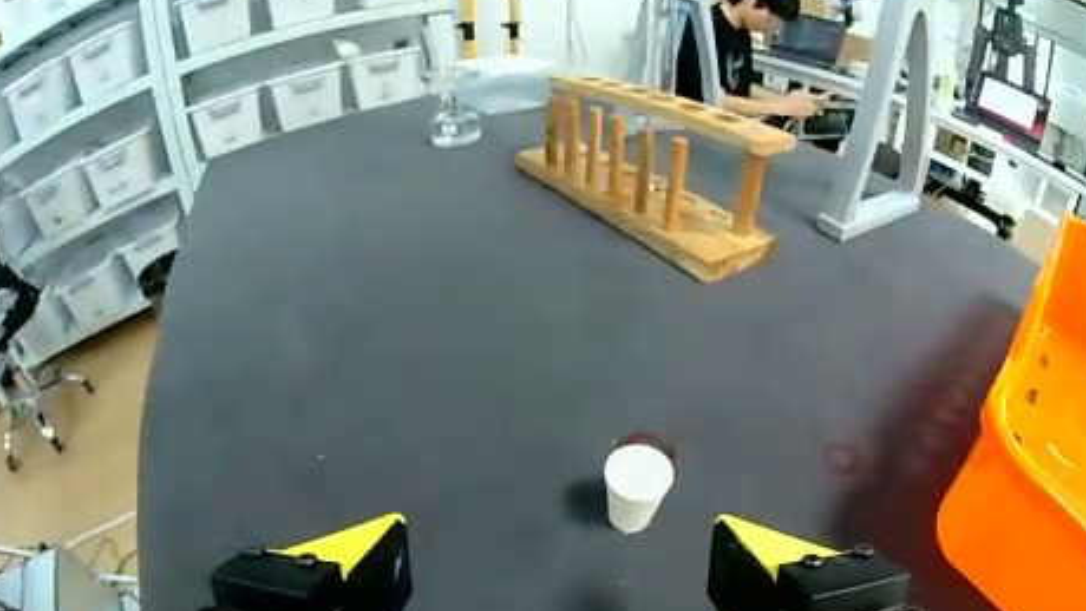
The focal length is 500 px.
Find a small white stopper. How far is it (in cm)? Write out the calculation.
Position in the image: (633, 487)
Edges: (605, 488), (669, 488)
Apparent size = 669 - 605 = 64 px
Real size: about 2.0 cm
Distance from the camera = focal length * real size / apparent size = 500 * 2.0 / 64 = 15.6 cm
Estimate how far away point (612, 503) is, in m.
0.153
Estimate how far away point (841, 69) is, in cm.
156.8
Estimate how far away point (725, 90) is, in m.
1.568
